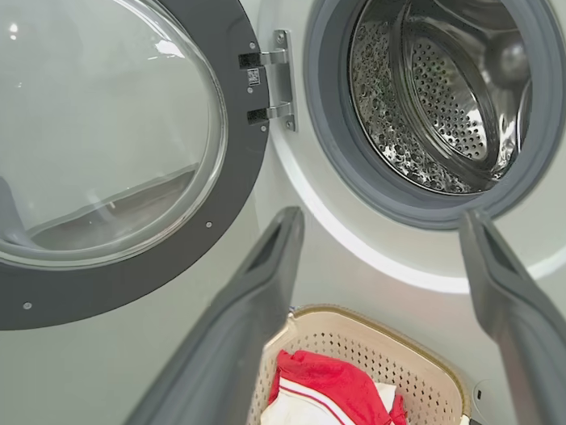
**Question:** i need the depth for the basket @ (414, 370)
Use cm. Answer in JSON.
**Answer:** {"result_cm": 50.7}

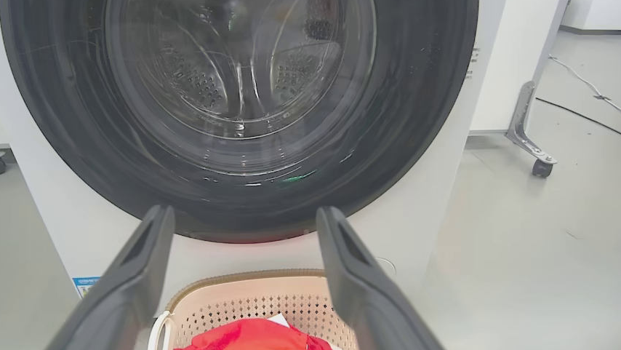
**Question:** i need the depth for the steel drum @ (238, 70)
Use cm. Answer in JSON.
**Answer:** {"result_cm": 43.2}

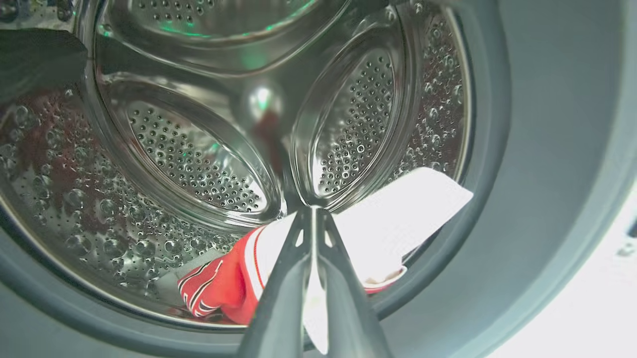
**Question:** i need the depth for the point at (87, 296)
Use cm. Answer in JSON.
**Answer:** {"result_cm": 18.5}

